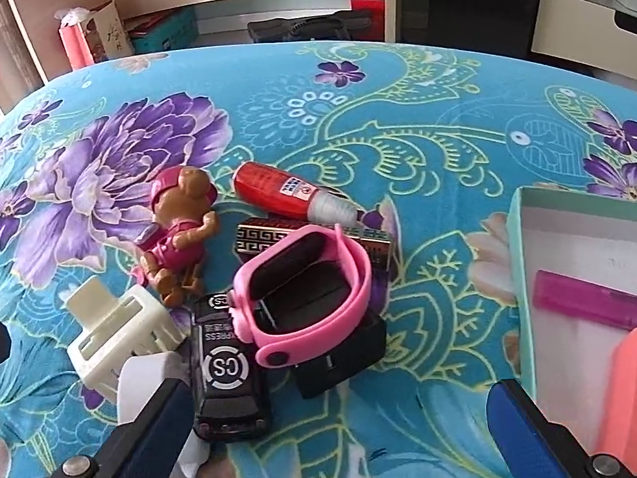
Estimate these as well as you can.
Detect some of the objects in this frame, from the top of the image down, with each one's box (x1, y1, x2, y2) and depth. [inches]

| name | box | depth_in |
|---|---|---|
| red glue bottle | [234, 162, 358, 228] | 8.6 |
| brown dog figurine | [132, 166, 219, 308] | 7.5 |
| pink wristband watch | [228, 224, 371, 368] | 6.4 |
| black toy car | [190, 293, 271, 442] | 5.5 |

